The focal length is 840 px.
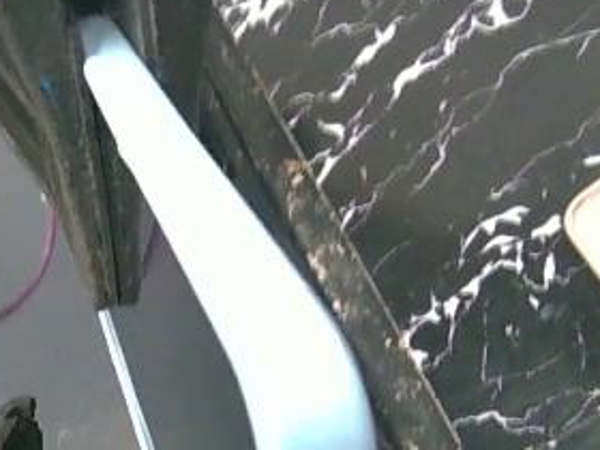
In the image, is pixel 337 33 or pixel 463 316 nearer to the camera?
pixel 463 316

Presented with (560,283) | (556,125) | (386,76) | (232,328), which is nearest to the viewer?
(232,328)

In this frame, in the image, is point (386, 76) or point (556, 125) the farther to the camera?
point (386, 76)

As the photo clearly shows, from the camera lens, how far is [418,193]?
1.506ft

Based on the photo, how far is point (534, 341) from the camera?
0.40 meters

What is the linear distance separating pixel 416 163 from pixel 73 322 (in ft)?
0.89

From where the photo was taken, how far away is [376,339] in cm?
45.0

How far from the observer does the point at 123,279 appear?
17.4 centimetres

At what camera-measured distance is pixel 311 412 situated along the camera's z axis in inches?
3.32

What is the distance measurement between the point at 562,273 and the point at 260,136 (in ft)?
0.71

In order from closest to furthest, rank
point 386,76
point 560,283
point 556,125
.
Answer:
point 560,283 → point 556,125 → point 386,76

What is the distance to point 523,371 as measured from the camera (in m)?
0.40

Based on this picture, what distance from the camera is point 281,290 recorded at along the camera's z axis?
93 millimetres

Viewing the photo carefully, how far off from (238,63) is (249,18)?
3.1 centimetres

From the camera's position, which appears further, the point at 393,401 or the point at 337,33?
the point at 337,33

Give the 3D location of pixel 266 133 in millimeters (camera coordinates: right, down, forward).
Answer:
(-22, -56, 536)

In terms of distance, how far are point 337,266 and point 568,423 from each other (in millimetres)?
151

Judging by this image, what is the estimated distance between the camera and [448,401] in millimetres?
412

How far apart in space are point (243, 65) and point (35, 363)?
10.19 inches

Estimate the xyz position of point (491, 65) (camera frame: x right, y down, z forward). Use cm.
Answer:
(9.7, -8.1, 46.0)

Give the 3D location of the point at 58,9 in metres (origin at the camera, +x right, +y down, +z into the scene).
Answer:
(-0.043, -0.039, 0.150)

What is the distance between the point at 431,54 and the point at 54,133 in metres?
0.35

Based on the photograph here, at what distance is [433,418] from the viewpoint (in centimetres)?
41.8
